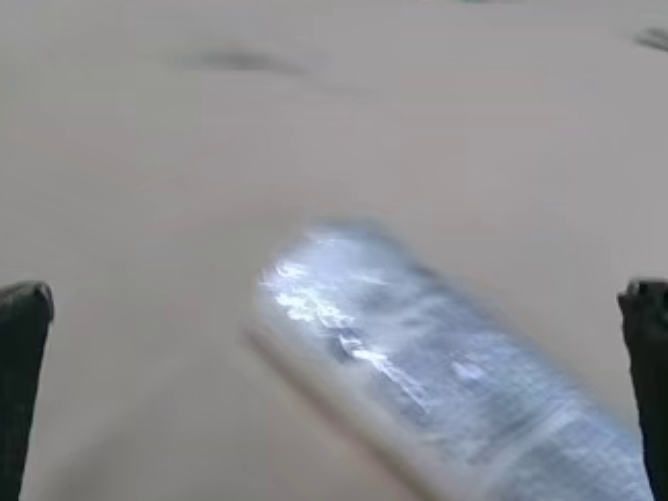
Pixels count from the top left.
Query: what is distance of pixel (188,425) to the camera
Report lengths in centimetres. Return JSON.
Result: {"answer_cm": 17.8}
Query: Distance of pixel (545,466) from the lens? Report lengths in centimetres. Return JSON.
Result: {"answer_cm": 17.8}
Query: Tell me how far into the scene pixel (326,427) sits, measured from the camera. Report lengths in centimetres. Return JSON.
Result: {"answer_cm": 18.5}
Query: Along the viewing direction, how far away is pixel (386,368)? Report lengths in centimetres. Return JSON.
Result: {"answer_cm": 18.6}
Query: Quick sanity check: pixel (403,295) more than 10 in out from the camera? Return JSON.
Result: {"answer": false}
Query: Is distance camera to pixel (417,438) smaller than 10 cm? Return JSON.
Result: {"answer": false}
